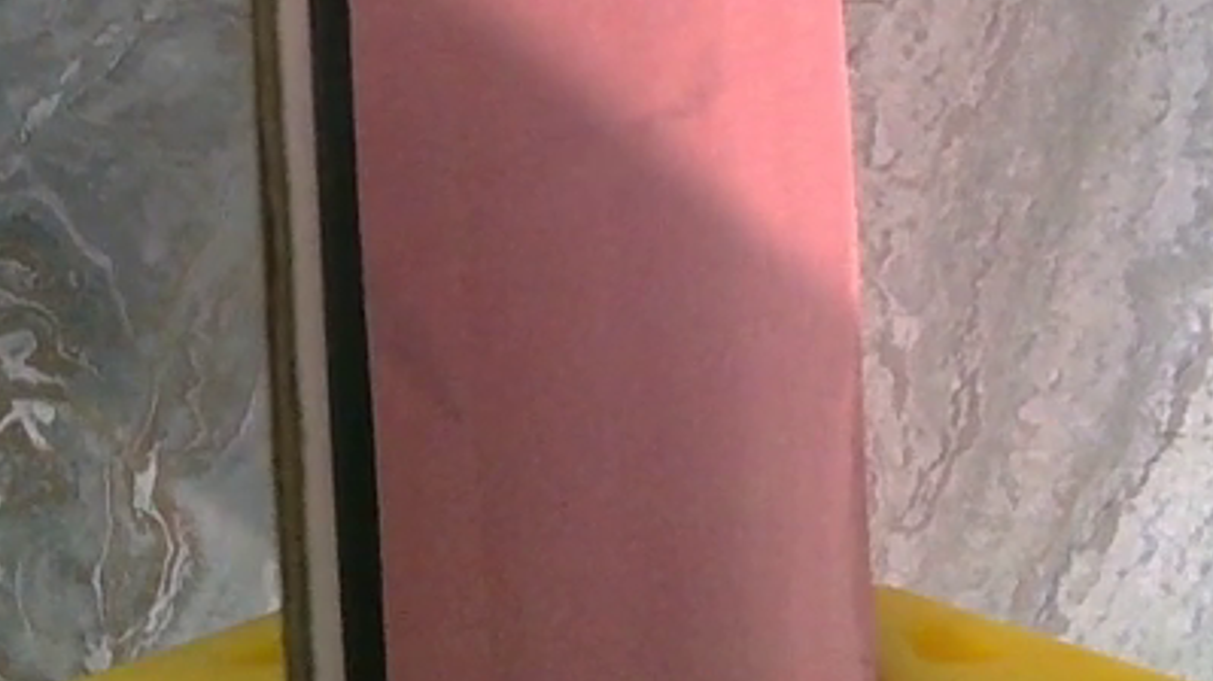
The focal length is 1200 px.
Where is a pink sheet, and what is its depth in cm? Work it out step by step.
Pixel: (609, 208)
Edge pixels: (366, 217), (849, 192)
Size in the image = sqrt((849 - 366)**2 + (217 - 192)**2) = 484 px
Real size ~ 2.5 cm
Distance from the camera = focal length * real size / size in the image = 1200 * 2.5 / 484 = 6.2 cm
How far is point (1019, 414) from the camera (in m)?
0.189
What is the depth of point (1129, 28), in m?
0.190
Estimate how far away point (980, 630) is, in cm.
8.1
